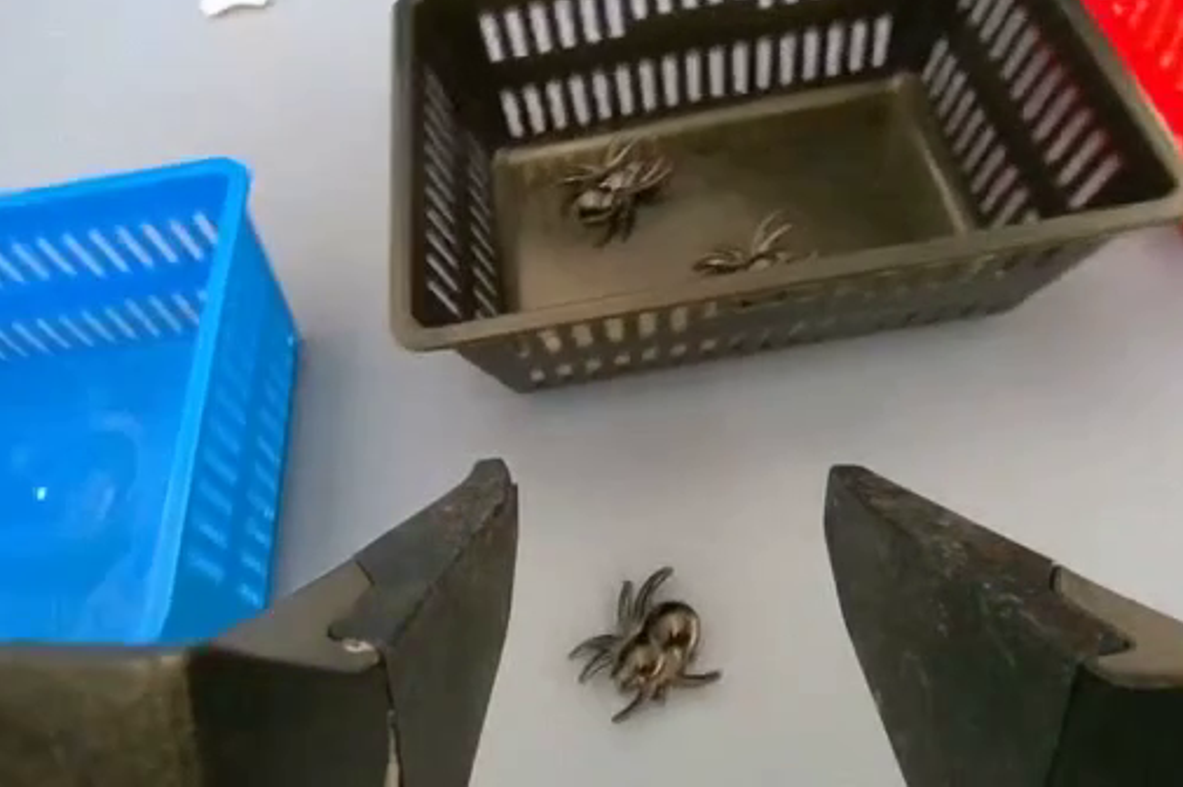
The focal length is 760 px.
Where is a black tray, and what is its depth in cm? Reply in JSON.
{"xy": [762, 179], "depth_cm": 22.3}
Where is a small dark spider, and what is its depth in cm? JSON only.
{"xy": [643, 645], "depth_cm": 16.8}
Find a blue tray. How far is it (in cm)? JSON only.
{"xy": [38, 389], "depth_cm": 22.4}
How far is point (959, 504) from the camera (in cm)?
17.5
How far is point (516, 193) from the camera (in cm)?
23.2
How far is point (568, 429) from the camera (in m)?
0.197
